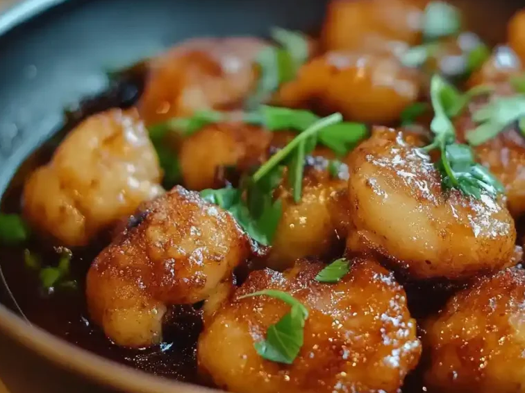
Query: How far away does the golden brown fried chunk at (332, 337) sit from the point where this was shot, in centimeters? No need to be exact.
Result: 28 cm
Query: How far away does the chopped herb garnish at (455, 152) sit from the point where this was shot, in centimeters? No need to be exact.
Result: 32 cm
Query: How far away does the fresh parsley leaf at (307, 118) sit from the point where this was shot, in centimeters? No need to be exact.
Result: 34 cm
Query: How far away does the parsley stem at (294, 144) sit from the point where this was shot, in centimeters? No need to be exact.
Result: 33 cm
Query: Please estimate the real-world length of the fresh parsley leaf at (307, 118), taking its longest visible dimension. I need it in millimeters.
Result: 30 mm
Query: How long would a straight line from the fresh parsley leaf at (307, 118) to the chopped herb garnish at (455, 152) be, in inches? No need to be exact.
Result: 2 in
